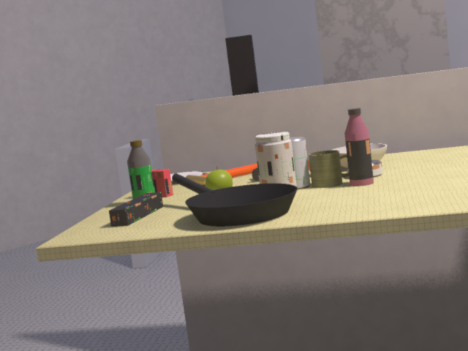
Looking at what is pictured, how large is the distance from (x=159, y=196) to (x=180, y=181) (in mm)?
65

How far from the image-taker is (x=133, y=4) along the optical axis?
5.622 metres

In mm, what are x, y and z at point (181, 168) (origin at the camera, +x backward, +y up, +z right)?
(-2448, 23, -176)

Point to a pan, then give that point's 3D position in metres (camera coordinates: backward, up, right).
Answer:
(238, 198), at (-1.643, -0.052, 0.009)

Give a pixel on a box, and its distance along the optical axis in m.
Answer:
(135,209), 1.629 m

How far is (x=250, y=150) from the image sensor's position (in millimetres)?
2395

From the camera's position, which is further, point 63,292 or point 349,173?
point 63,292

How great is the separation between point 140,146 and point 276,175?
372 mm

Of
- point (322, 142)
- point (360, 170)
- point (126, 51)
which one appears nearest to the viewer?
point (360, 170)

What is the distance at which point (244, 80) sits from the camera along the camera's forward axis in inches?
189.14

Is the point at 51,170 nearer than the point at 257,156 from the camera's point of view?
No

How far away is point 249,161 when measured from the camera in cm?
240.2

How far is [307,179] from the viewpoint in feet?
5.807

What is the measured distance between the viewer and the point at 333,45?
9.499ft

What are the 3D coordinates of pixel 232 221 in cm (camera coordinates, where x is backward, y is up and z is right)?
(-144.6, -9.1, -0.4)

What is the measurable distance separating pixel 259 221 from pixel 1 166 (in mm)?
3863

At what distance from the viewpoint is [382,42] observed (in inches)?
112.56

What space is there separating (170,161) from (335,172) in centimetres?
84.4

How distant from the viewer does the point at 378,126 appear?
2309 mm
